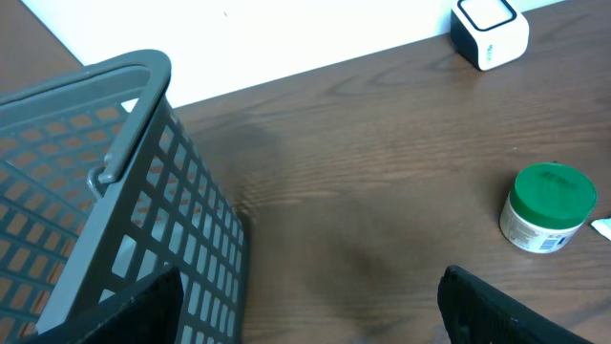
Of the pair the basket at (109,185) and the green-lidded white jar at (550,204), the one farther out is the green-lidded white jar.
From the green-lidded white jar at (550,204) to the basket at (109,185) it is thirty-seven centimetres.
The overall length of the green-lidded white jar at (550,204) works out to ten centimetres.
